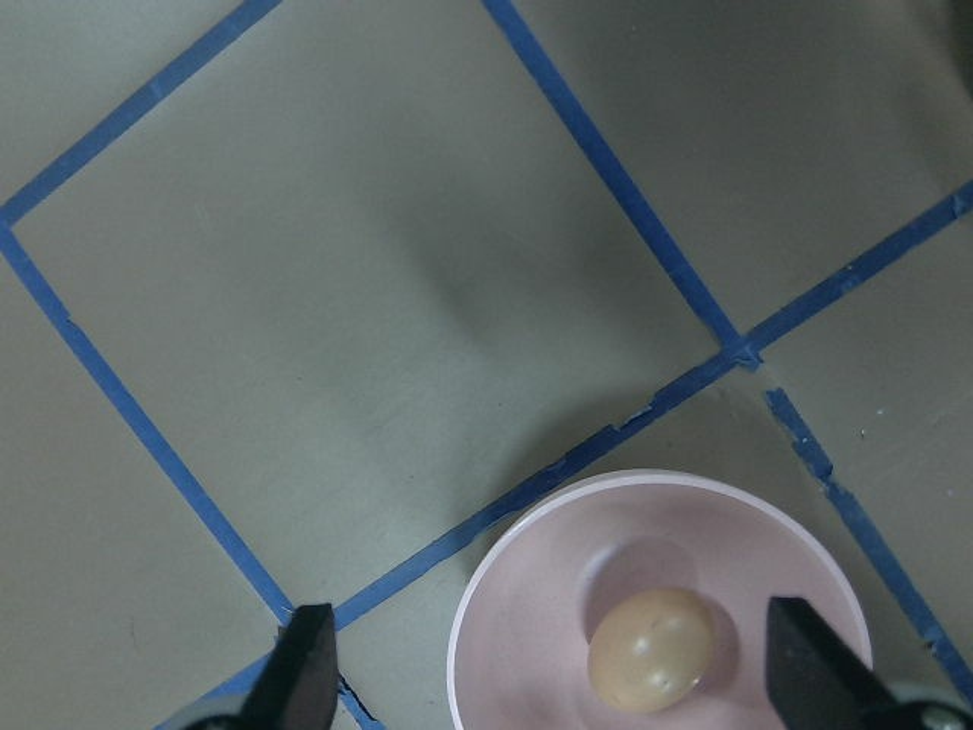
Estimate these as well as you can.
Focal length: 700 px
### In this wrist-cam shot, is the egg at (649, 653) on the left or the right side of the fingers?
Right.

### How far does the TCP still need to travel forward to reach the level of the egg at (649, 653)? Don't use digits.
Eleven centimetres.

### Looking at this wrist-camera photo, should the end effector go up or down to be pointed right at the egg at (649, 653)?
Down.

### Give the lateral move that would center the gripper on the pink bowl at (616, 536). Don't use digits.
Four centimetres to the right.

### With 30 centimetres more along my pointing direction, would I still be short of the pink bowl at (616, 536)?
No.

